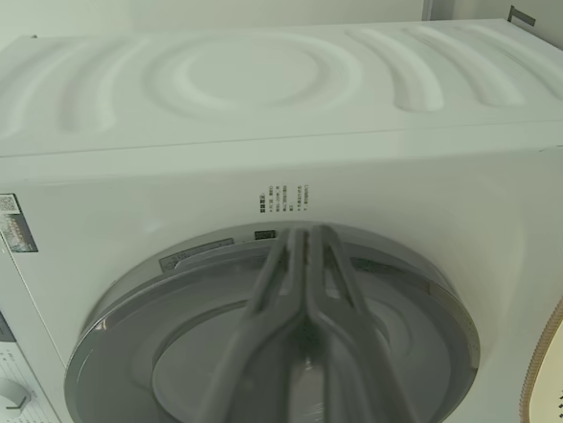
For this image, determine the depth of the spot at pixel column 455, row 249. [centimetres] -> 49
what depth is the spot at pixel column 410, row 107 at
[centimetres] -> 49
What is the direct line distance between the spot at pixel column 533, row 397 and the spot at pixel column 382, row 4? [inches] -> 29
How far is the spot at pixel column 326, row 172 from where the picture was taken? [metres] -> 0.42
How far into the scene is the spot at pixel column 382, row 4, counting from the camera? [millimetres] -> 931
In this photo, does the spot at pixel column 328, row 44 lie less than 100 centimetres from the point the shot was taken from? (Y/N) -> Y
